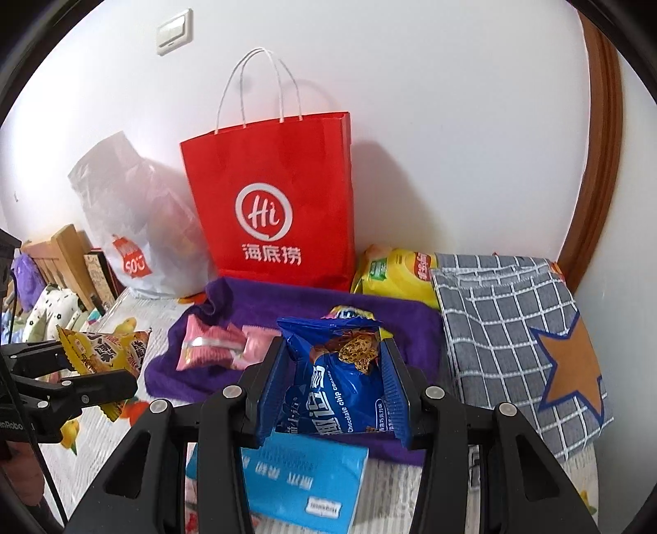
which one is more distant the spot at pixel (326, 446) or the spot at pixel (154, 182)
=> the spot at pixel (154, 182)
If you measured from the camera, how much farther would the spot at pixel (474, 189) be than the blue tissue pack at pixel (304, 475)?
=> 20.5 cm
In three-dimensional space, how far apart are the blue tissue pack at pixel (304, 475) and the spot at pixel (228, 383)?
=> 17.1 cm
